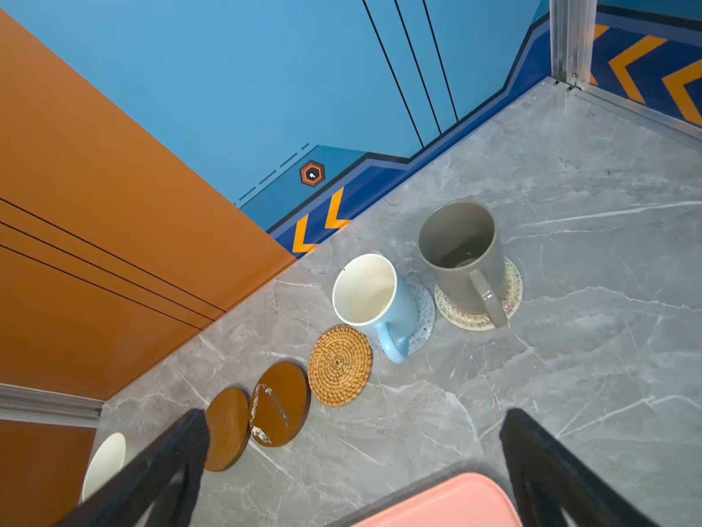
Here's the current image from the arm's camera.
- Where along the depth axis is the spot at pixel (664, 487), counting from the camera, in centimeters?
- About 23.3 centimeters.
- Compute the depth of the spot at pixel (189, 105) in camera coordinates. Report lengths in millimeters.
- Looks like 391 millimeters.
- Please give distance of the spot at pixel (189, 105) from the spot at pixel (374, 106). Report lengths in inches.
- Approximately 10.4 inches.
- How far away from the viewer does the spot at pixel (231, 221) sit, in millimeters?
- 524 millimeters, roughly.
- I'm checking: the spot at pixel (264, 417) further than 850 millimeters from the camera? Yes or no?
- no
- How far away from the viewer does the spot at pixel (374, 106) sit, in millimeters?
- About 462 millimeters from the camera.
